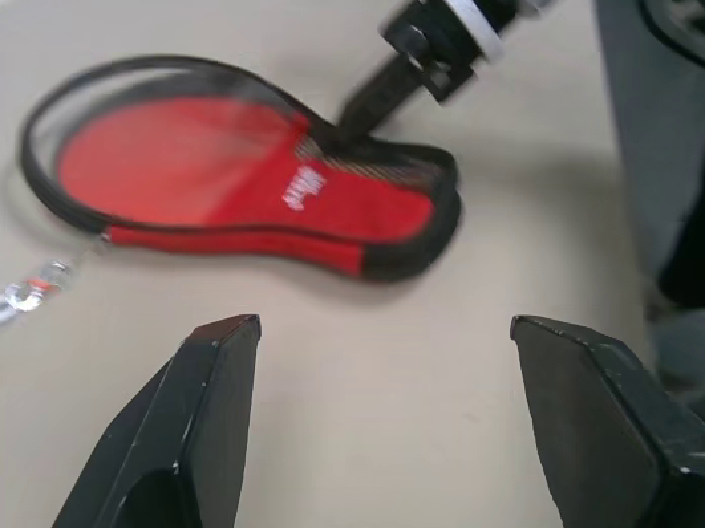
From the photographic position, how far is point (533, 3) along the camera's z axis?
28.1cm

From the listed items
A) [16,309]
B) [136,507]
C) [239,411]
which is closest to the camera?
[136,507]

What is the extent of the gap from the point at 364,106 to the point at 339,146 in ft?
0.09

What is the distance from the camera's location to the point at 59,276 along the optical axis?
0.26 meters

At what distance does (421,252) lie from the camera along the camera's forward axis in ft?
0.90

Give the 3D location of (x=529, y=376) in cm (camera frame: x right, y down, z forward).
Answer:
(3.3, 2.1, 9.7)

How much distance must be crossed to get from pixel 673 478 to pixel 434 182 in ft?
0.85

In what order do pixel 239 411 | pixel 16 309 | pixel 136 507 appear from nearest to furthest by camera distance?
pixel 136 507
pixel 239 411
pixel 16 309

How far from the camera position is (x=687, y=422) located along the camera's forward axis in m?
0.06

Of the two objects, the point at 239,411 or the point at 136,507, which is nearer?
the point at 136,507

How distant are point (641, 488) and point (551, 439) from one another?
25 mm

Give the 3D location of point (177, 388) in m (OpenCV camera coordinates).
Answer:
(-0.023, 0.017, 0.068)

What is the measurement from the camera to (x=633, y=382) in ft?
0.23

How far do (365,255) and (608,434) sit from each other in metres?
0.20

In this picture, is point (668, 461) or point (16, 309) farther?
point (16, 309)

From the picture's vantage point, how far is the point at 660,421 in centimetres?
6.3

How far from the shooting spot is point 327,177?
0.31m

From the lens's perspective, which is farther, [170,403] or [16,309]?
[16,309]

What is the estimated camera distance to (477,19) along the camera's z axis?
10.87 inches

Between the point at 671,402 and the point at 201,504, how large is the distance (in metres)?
0.06

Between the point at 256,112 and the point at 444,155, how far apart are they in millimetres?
132

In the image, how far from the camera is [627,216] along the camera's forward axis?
0.34 metres

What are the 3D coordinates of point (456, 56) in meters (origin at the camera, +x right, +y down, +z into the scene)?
(0.057, -0.115, 0.293)
